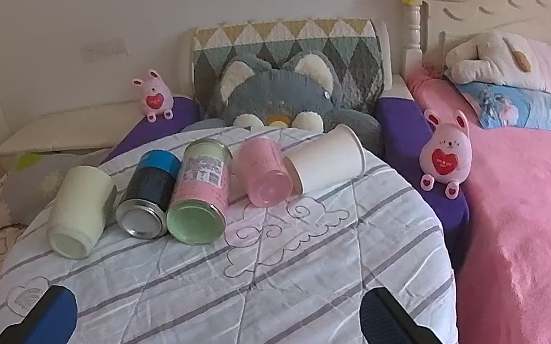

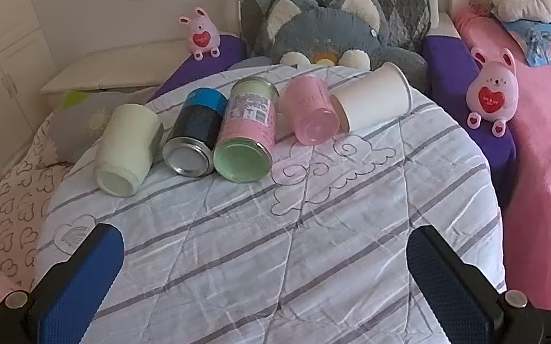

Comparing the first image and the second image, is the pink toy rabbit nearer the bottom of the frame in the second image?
no
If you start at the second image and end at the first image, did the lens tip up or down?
up
